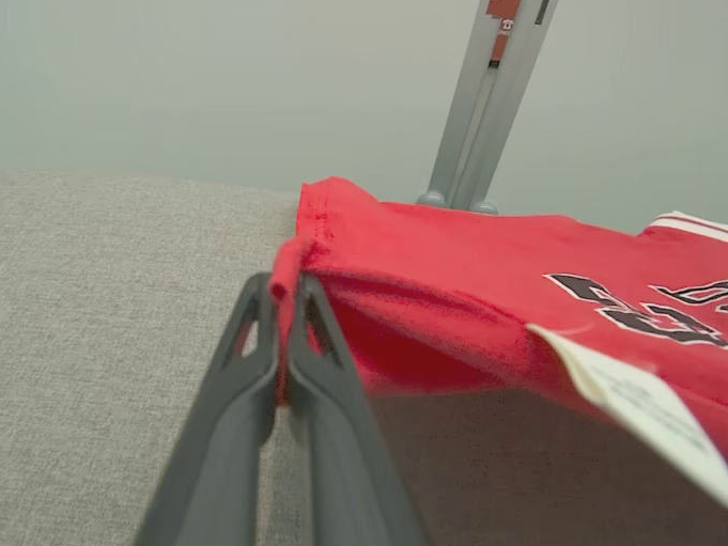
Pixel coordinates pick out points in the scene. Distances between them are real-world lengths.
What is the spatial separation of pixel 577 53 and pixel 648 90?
0.101 meters

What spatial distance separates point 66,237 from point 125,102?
0.414 meters

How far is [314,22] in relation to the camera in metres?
0.604

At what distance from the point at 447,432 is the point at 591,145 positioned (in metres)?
0.593

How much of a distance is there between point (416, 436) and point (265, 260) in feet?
0.439

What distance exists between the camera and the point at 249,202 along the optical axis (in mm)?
368

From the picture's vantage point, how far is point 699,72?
2.192 feet

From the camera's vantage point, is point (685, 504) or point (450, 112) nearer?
point (685, 504)

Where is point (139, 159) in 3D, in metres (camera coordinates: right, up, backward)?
(-0.304, 0.156, -0.671)

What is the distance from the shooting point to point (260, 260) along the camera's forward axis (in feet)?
0.982

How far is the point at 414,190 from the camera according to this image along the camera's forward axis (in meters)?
0.741

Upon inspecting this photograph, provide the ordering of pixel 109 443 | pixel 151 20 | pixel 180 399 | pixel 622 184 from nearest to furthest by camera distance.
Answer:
pixel 109 443, pixel 180 399, pixel 151 20, pixel 622 184

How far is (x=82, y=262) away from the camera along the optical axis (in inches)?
10.61

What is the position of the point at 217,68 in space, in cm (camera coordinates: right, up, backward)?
(-17.8, 25.3, -61.9)

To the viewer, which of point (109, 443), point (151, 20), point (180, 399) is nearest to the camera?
point (109, 443)

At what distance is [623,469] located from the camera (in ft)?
0.747

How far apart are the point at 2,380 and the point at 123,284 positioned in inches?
3.09

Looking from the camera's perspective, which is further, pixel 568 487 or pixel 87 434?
pixel 568 487

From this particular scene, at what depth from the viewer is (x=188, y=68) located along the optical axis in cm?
61.4

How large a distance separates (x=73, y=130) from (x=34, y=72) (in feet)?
0.278

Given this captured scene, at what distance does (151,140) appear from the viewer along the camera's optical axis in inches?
25.92

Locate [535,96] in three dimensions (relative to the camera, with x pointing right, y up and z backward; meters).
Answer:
(0.203, 0.214, -0.672)

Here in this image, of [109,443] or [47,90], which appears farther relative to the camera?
[47,90]
